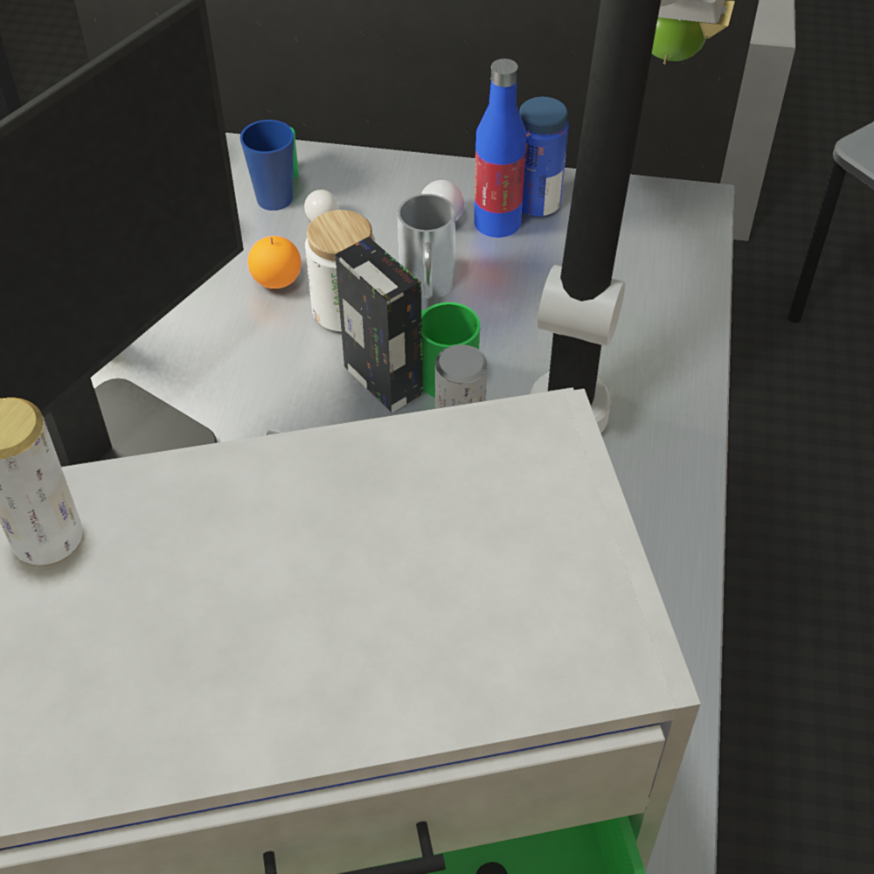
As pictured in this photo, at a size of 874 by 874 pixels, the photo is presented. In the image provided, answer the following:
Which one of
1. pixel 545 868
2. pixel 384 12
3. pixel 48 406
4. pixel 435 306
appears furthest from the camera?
pixel 384 12

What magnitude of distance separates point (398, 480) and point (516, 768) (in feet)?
0.806

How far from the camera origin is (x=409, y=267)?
152.8 centimetres

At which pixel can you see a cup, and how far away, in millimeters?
[269,162], 1593 millimeters

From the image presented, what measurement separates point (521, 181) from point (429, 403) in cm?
32.2

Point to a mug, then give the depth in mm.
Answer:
[428, 246], 1482 mm

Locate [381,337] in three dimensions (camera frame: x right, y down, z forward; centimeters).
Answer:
(-5.9, -10.5, 136.6)

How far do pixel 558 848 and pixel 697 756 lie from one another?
16.6 cm

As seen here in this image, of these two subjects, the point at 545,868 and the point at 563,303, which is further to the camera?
the point at 563,303

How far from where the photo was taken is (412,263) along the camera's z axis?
152.1 cm

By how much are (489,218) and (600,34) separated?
0.505 metres

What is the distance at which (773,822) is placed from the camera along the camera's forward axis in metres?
2.100

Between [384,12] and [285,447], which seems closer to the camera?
[285,447]

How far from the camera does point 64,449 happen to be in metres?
1.335

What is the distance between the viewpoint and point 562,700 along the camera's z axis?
0.884 metres

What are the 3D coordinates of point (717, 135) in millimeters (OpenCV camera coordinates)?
(424, -456, 1961)

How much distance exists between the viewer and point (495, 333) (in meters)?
1.524

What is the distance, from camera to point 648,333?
152.4cm

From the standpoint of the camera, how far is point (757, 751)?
218.0cm
